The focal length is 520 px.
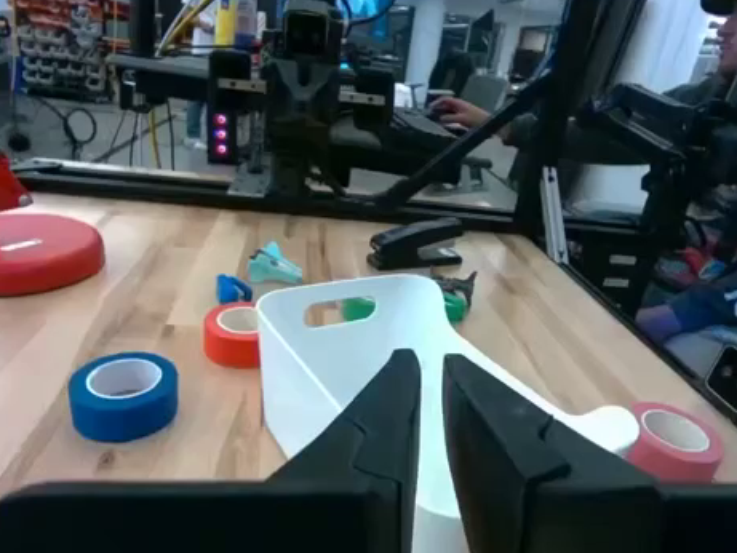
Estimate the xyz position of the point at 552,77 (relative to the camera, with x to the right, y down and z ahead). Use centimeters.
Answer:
(25.0, -27.1, 69.9)

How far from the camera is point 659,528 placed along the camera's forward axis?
3.5cm

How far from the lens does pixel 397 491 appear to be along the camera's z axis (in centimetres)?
5.8

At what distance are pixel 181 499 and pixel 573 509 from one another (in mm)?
35

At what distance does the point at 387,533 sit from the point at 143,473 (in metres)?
0.26

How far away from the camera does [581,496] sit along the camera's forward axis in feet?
0.15

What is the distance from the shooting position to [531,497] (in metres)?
0.06

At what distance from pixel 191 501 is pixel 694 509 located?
0.03 metres

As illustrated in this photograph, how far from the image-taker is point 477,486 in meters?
0.08

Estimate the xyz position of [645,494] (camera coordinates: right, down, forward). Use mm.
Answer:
(20, 16, 36)

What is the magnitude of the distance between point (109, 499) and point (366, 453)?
0.04 m

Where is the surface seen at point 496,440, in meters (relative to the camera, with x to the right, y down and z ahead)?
(0.017, 0.022, 0.069)

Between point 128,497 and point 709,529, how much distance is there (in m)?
0.04

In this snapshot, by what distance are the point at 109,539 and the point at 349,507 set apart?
17 millimetres

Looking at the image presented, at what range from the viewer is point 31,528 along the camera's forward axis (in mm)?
36

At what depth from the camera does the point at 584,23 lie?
663mm

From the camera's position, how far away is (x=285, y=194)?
69.6 centimetres

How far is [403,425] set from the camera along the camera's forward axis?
7.2 centimetres
